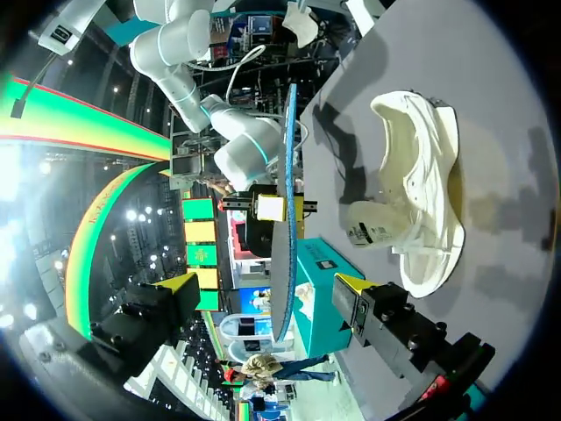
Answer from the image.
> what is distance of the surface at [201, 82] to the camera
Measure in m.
1.957 meters
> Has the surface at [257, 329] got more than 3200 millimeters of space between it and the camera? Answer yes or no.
yes
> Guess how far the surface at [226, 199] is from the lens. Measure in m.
0.252 meters
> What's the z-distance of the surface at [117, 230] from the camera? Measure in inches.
152.9 inches
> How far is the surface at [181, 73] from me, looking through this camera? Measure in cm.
36.8 centimeters
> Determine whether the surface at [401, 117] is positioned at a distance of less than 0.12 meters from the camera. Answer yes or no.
no
